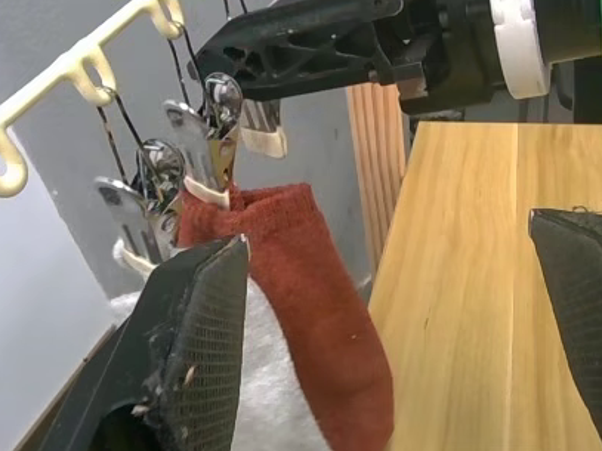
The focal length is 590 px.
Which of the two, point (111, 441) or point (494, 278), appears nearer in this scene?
point (111, 441)

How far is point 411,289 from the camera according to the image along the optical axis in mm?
397

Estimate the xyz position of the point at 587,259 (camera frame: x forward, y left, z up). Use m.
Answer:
(0.080, -0.041, -0.005)

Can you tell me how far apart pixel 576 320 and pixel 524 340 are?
0.287m

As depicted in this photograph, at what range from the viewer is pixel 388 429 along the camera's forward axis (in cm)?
27.6

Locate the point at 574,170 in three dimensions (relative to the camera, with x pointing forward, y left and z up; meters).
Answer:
(0.475, -0.234, 0.047)

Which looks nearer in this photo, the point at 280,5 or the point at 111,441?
the point at 111,441

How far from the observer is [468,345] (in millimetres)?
354

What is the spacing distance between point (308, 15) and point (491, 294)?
27.5cm

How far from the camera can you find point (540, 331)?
13.92 inches

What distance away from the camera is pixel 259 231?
0.187 m

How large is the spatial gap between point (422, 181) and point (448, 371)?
0.198m

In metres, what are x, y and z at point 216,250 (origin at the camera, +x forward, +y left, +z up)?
(0.095, 0.013, -0.004)

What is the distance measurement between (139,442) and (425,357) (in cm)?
30.7

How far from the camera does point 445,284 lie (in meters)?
0.396

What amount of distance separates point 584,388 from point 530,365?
0.902ft

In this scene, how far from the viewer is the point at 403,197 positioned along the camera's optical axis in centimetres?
48.1

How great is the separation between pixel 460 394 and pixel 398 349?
47 mm

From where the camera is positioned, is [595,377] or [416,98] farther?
[416,98]

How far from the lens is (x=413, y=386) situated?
338mm

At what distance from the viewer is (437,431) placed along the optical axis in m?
0.316

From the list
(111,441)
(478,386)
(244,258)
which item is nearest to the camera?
(111,441)

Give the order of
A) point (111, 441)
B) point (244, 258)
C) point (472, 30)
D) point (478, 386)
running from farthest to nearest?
1. point (478, 386)
2. point (472, 30)
3. point (244, 258)
4. point (111, 441)
